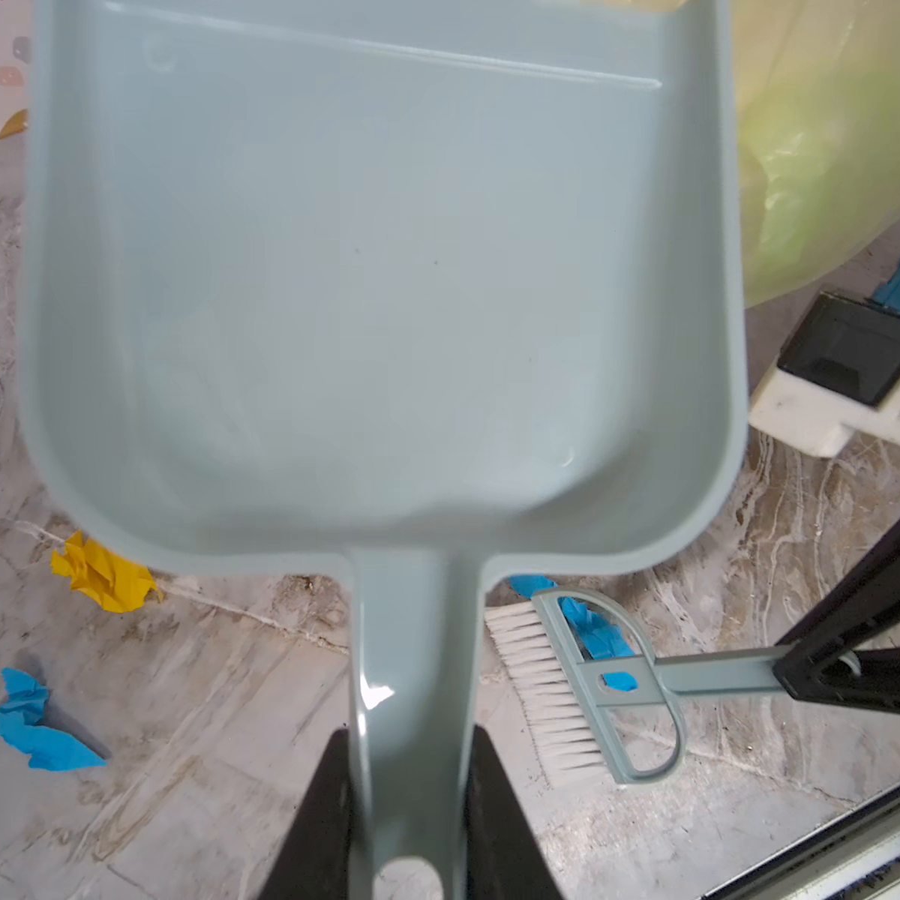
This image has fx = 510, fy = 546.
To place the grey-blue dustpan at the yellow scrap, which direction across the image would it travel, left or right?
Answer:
left
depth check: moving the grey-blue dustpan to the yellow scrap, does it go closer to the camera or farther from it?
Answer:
farther
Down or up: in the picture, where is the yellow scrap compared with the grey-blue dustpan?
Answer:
down
